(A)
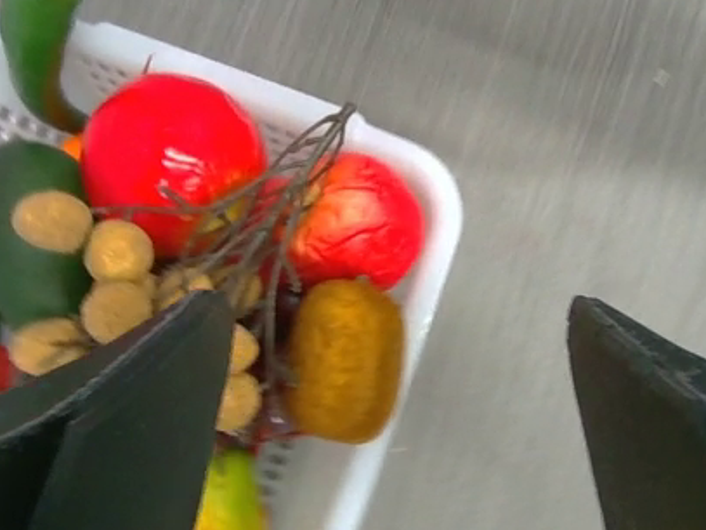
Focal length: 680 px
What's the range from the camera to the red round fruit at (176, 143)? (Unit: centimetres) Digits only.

28.2

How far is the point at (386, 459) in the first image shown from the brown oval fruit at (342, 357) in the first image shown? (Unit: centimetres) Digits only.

16.8

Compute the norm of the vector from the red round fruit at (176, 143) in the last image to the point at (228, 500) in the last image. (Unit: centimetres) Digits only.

17.5

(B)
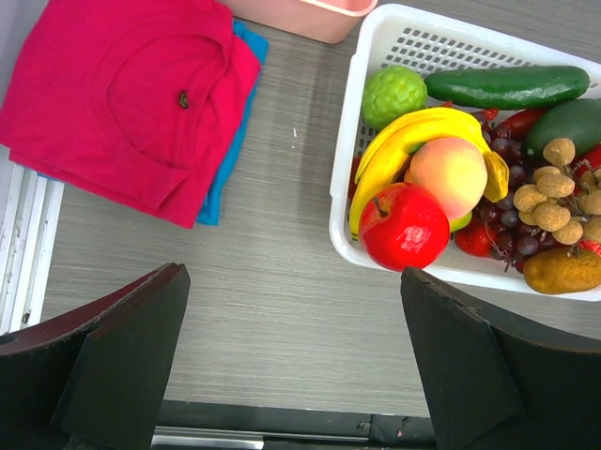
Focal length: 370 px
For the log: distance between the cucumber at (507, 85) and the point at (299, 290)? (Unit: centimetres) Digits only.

32.7

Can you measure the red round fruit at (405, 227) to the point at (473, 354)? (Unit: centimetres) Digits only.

21.4

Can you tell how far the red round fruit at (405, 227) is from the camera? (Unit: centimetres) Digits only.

29.7

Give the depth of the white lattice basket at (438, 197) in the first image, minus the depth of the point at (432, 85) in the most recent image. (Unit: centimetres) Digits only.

-10.4

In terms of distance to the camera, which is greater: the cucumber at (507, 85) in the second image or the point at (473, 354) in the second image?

cucumber at (507, 85) in the second image

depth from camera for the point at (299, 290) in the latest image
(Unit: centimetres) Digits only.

44.7

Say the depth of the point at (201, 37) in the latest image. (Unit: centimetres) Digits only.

38.9

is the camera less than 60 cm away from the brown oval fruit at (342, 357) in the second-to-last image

Yes

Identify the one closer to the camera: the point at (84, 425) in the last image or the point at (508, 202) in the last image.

point at (84, 425) in the last image

